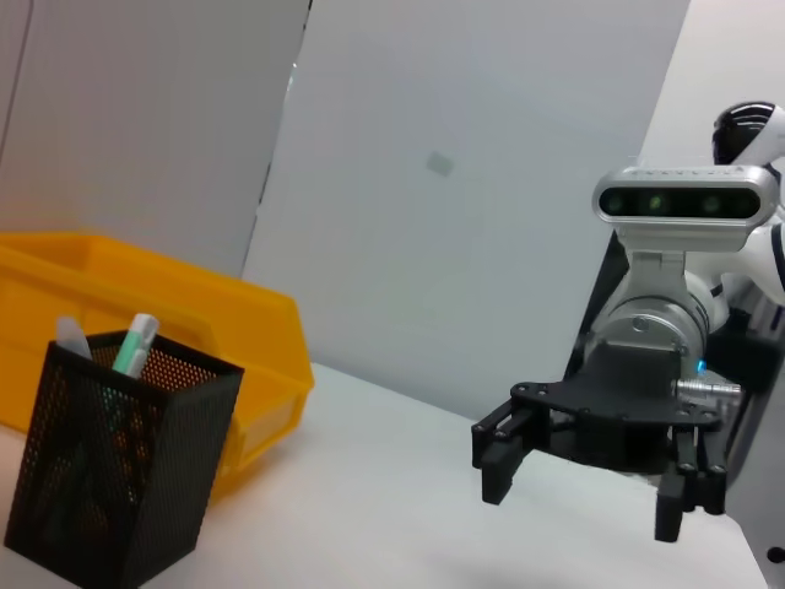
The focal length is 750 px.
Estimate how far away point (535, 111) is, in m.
0.817
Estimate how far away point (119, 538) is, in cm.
35.7
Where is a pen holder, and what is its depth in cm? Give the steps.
Location: (112, 471)
Opposite edges: (30, 427), (214, 478)
Size in the image = √((214 − 30)² + (478 − 427)²) = 191 px
Actual size ≈ 9.8 cm
Depth = focal length × actual size / size in the image = 750 × 9.8 / 191 = 38.5 cm
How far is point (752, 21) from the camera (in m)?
2.224
